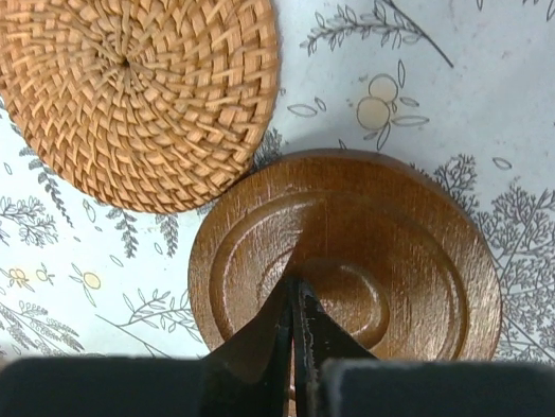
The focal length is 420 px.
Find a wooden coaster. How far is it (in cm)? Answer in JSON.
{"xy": [394, 260], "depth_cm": 13.4}
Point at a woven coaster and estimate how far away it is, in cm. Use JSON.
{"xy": [136, 80], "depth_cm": 13.5}
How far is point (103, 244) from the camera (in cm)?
17.2
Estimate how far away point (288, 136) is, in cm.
13.5
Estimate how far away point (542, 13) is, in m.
0.105
